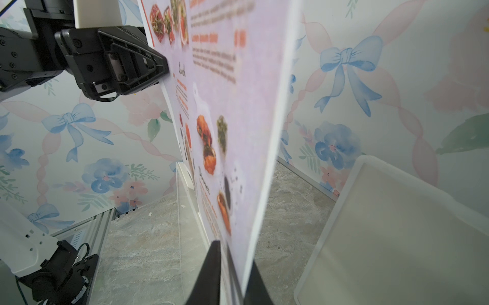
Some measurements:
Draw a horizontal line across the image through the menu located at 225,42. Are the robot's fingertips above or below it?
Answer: below
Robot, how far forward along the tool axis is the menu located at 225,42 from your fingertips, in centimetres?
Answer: 0.5 centimetres
